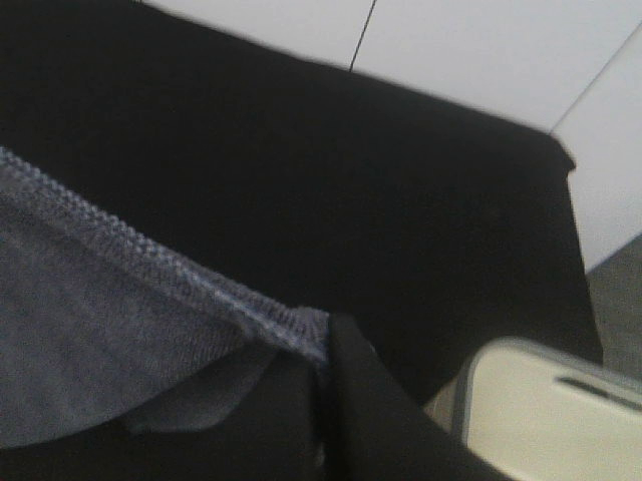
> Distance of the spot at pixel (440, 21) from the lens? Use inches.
24.0
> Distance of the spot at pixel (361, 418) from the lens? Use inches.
3.0
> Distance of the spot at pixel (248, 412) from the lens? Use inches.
3.0
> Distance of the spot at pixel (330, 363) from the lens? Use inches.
3.8
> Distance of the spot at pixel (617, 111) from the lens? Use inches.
25.2
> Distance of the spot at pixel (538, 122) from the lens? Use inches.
26.6
